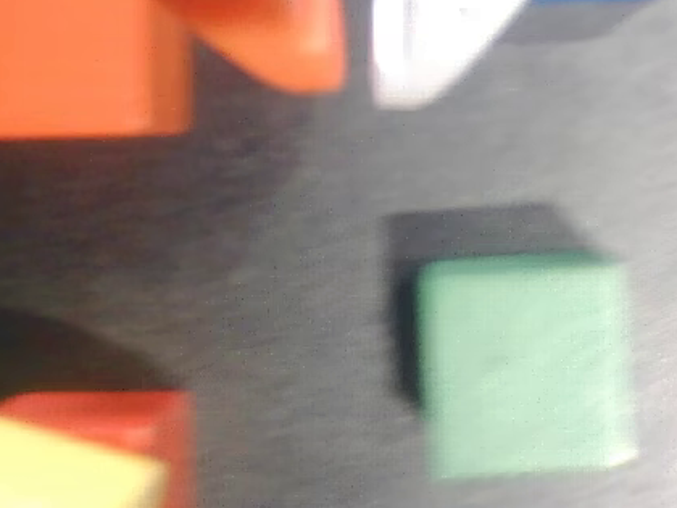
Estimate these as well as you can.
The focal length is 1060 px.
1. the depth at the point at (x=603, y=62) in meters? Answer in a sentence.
The point at (x=603, y=62) has a depth from the camera of 0.155 meters.
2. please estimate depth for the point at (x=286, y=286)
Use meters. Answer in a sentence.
The depth of the point at (x=286, y=286) is 0.157 meters.
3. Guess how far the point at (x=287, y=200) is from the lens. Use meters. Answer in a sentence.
The distance between the lens and the point at (x=287, y=200) is 0.156 meters.
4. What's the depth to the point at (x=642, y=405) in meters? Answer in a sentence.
In camera coordinates, the point at (x=642, y=405) has a depth of 0.160 meters.
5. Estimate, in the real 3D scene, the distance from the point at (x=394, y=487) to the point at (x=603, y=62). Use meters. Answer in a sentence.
The distance of the point at (x=394, y=487) from the point at (x=603, y=62) is about 0.072 meters.
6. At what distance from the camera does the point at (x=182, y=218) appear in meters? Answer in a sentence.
The distance between the lens and the point at (x=182, y=218) is 0.155 meters.
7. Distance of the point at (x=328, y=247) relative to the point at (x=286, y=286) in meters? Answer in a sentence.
As the crow flies, the point at (x=286, y=286) to the point at (x=328, y=247) is 0.008 meters.
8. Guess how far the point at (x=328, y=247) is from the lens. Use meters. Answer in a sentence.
The range from the camera to the point at (x=328, y=247) is 0.157 meters.
